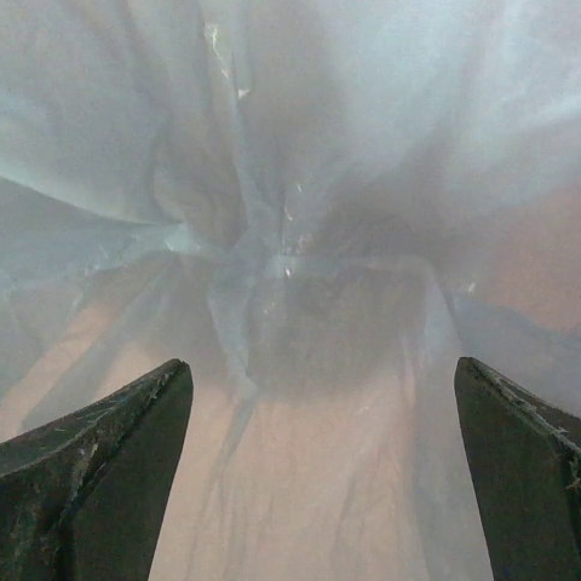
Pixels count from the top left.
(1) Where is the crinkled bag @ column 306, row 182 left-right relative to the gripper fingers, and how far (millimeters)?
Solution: 9 millimeters left
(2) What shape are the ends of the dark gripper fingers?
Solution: Tapered, with narrow rounded tips
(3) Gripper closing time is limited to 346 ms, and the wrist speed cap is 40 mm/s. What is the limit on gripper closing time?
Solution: 346 ms
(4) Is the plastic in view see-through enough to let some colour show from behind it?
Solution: Yes, it is translucent
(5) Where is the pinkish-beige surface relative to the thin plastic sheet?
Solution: The pinkish-beige surface is behind the thin plastic sheet.
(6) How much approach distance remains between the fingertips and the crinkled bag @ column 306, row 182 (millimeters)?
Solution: 101 millimeters
